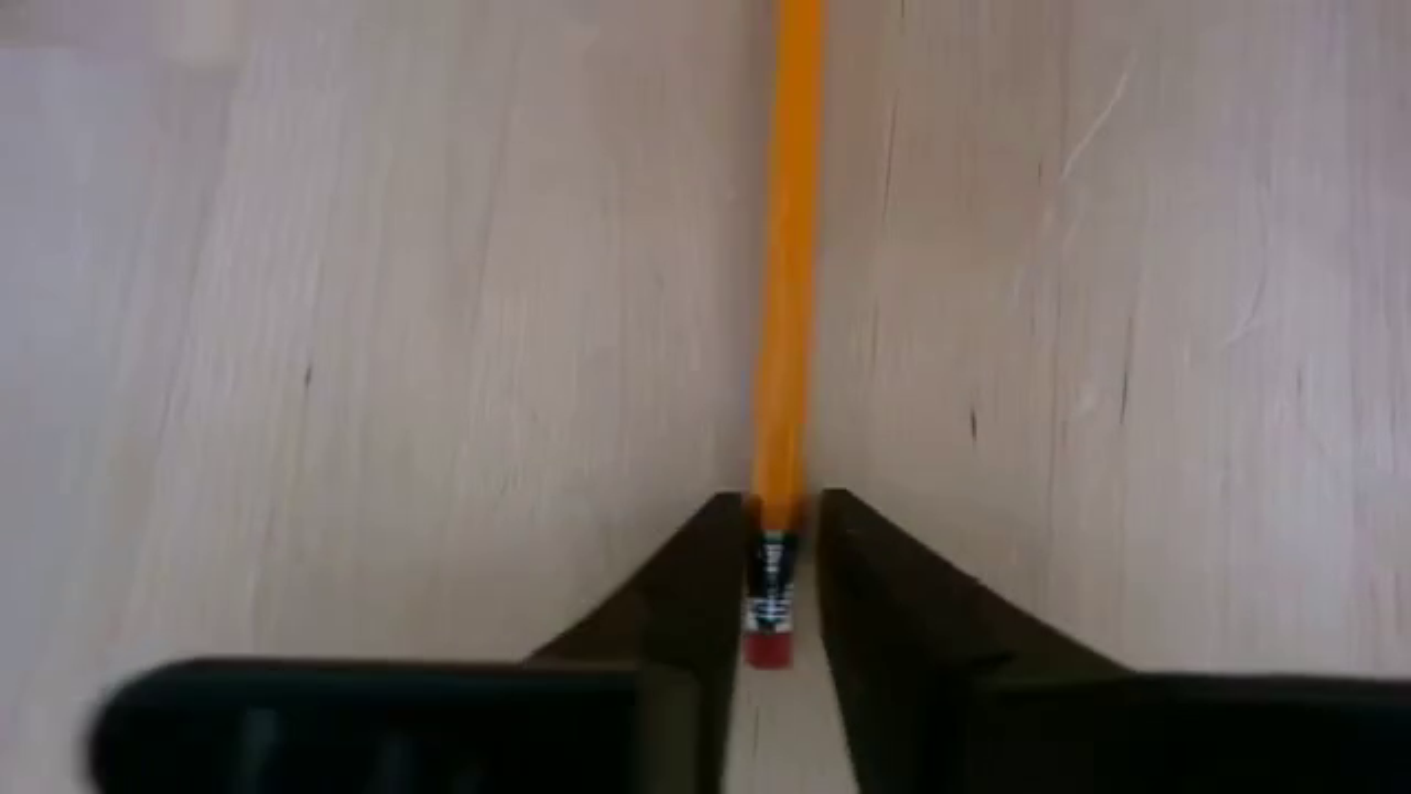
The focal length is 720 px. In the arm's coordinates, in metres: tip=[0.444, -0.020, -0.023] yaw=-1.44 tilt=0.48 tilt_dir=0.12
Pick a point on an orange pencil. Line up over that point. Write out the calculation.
Orange pencil: at (785, 265)
Going straight down, the gripper lands at: (778, 529)
Gap right in the picture ≈ -0.001 m
Gap up in the picture ≈ 0.033 m
Picture right, in the arm's axes = (cos(yaw), sin(yaw)) = (cos(-1.44), sin(-1.44)) = (0.130, -0.991)
Picture up, in the arm's axes = (-sin(yaw), cos(yaw)) = (0.991, 0.130)
Move = gap right · picture right + gap up · picture up = -0.001 · (0.130, -0.991) + 0.033 · (0.991, 0.130) = (0.033, 0.005) m
Target = tip + move = (0.444, -0.020) + (0.033, 0.005) = (0.477, -0.015) m
Length of the move = √(0.033² + 0.005²) = 0.033 m
Lined up before moving (within 0.02 m)? 0.033 ≥ 0.02, so no
